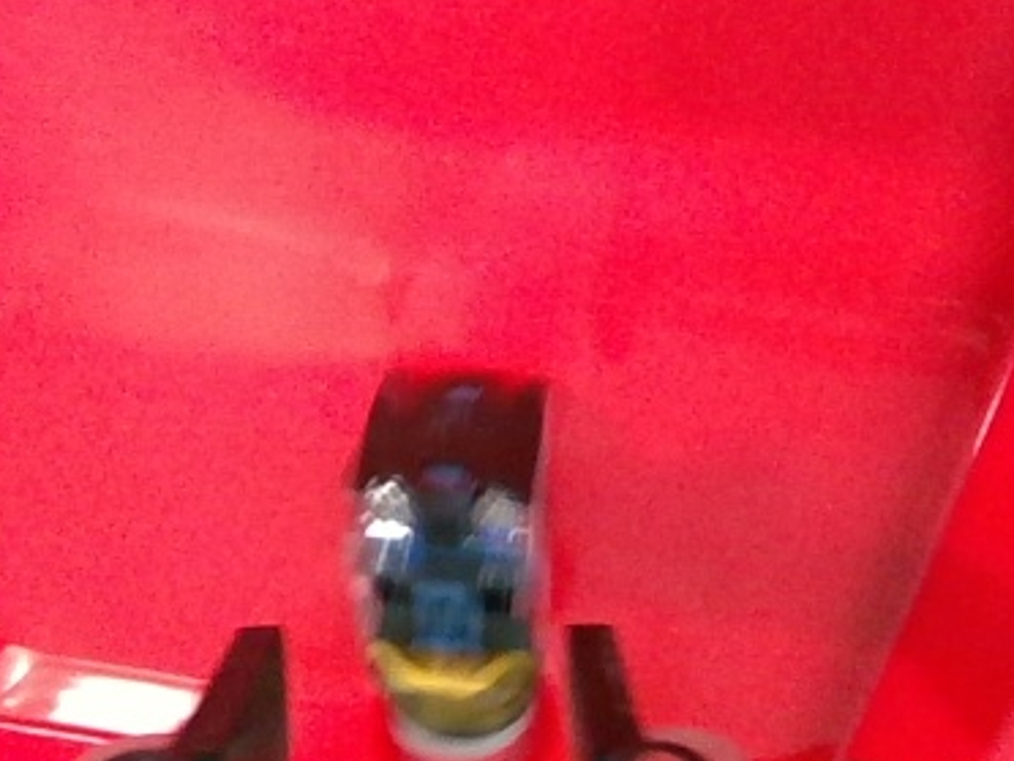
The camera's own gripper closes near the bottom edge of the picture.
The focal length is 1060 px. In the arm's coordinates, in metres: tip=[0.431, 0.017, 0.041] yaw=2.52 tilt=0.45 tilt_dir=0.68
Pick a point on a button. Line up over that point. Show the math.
Button: at (456, 565)
Spot straight below the gripper: (434, 698)
Error right in the image ≈ 0.004 m
Error up in the image ≈ 0.027 m
Image right, in the arm's axes = (cos(yaw), sin(yaw)) = (cos(2.52), sin(2.52)) = (-0.813, 0.582)
Image up, in the arm's axes = (-sin(yaw), cos(yaw)) = (-0.582, -0.813)
Move = error right × image right + error up × image up = 0.004 × (-0.813, 0.582) + 0.027 × (-0.582, -0.813) = (-0.019, -0.020) m
Target = tip + move = (0.431, 0.017) + (-0.019, -0.020) = (0.412, -0.003) m
Distance to move = √((-0.019)² + (-0.020)²) = 0.028 m
Lined up before moving (within 0.02 m)? 0.028 ≥ 0.02, so no
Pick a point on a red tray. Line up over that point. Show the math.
Red tray: at (434, 72)
Spot straight below the gripper: (434, 698)
Error right in the image ≈ -0.001 m
Error up in the image ≈ 0.091 m
Image right, in the arm's axes = (cos(yaw), sin(yaw)) = (cos(2.52), sin(2.52)) = (-0.813, 0.582)
Image up, in the arm's axes = (-sin(yaw), cos(yaw)) = (-0.582, -0.813)
Move = error right × image right + error up × image up = -0.001 × (-0.813, 0.582) + 0.091 × (-0.582, -0.813) = (-0.052, -0.075) m
Target = tip + move = (0.431, 0.017) + (-0.052, -0.075) = (0.379, -0.058) m
Distance to move = √((-0.052)² + (-0.075)²) = 0.091 m
Lined up before moving (within 0.02 m)? 0.091 ≥ 0.02, so no
